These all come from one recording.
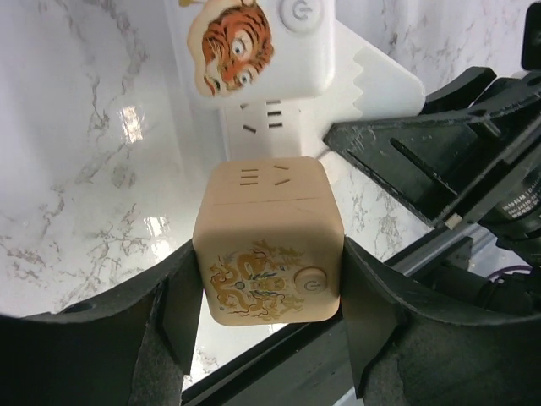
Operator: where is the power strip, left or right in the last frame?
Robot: right
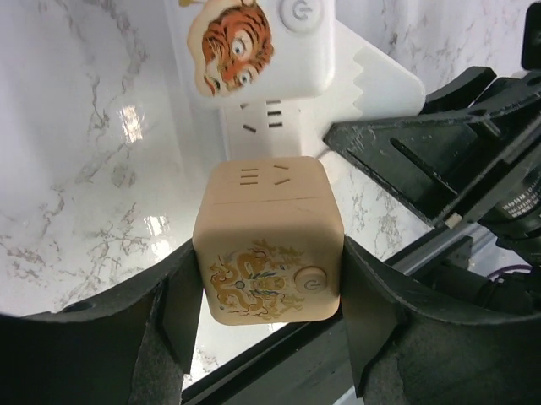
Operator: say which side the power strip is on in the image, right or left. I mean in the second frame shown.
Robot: right
